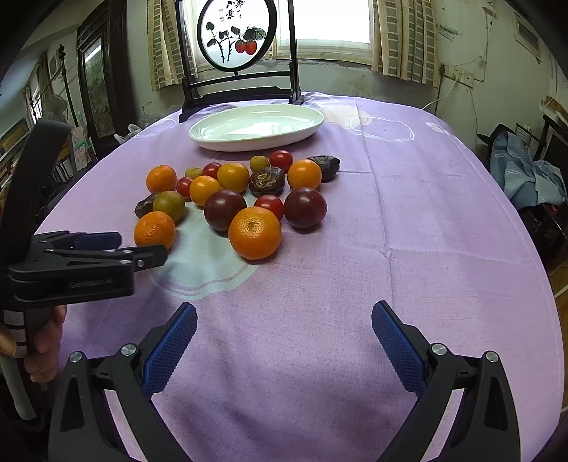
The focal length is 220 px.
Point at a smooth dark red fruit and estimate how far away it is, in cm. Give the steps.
Position in the image: (304, 204)
Endpoints: (284, 208), (326, 208)
Apparent size = 326 - 284 = 42 px
True size ≈ 3.8 cm
Depth = focal length · true size / apparent size = 220 · 3.8 / 42 = 19.9 cm
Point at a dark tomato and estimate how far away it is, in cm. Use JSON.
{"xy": [271, 203], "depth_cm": 20.0}
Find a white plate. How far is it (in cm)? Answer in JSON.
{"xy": [257, 127], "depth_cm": 40.0}
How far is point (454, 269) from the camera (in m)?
0.156
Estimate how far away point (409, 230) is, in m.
0.194
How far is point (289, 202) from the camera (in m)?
0.192
